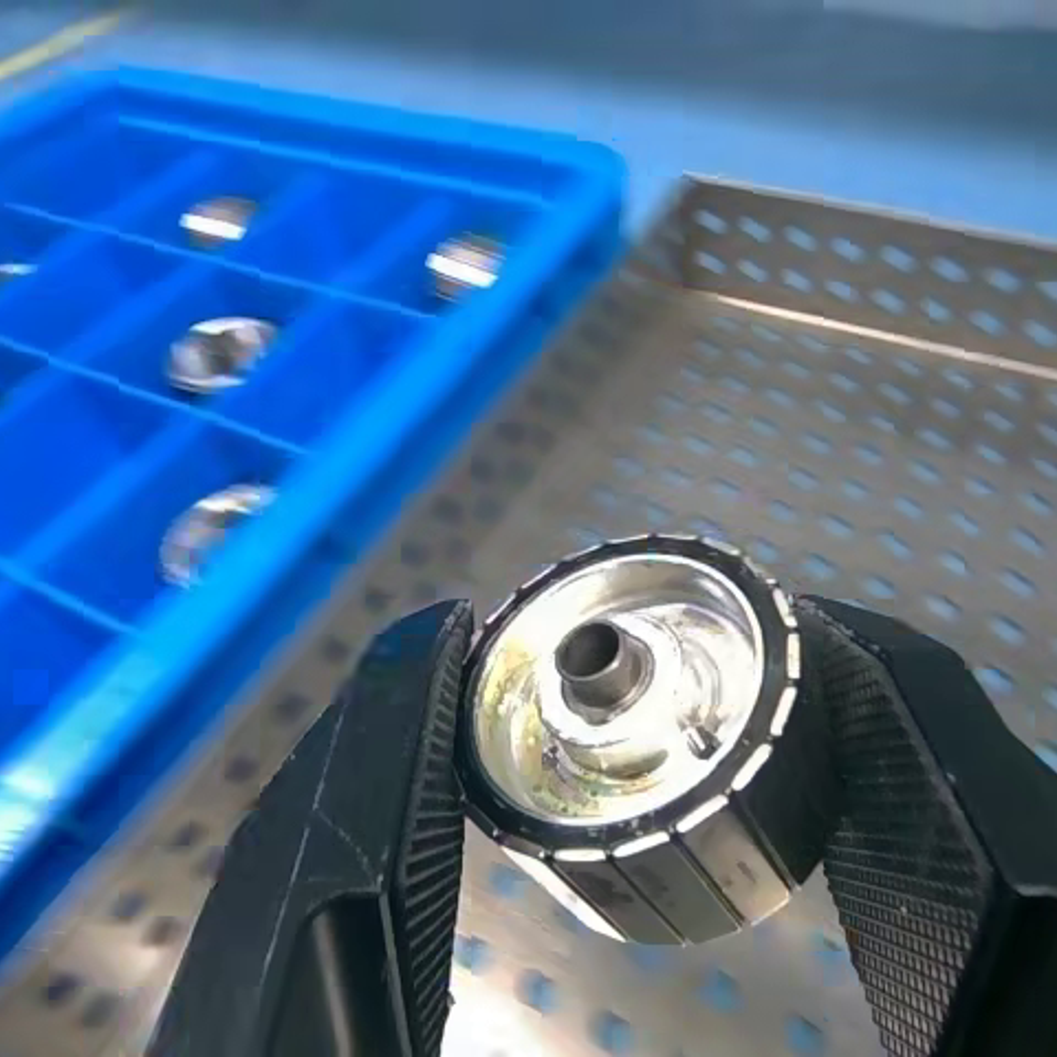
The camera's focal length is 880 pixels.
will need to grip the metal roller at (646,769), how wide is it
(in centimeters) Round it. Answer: About 3 centimeters.
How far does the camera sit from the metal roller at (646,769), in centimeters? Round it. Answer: It's about 8 centimeters away.
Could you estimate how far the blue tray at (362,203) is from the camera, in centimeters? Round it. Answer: Approximately 32 centimeters.
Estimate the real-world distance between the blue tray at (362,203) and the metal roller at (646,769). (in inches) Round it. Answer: Roughly 11 inches.
